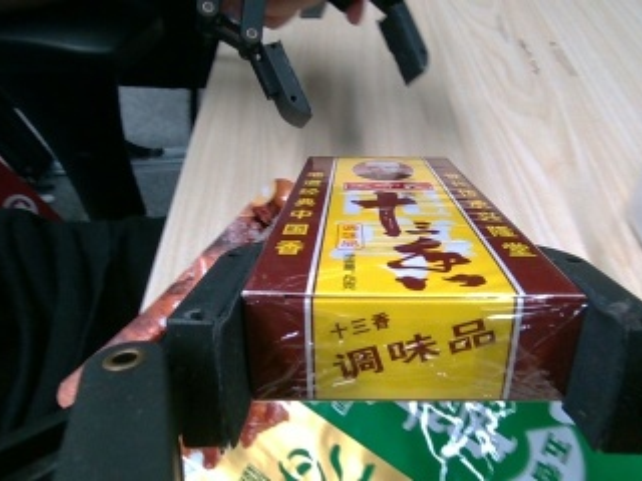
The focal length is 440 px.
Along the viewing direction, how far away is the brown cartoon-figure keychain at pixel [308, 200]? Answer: This image doesn't seem to have a brown cartoon-figure keychain in it.
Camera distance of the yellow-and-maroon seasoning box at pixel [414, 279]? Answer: The z-distance from the camera to the yellow-and-maroon seasoning box at pixel [414, 279] is 79 mm.
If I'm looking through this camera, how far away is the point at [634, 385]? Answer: From the look of it, the point at [634, 385] is 66 mm from the camera.
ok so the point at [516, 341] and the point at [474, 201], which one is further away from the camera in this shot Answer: Of the point at [516, 341] and the point at [474, 201], the one sitting further away is the point at [474, 201].
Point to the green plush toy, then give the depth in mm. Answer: The camera can't see the green plush toy from here.
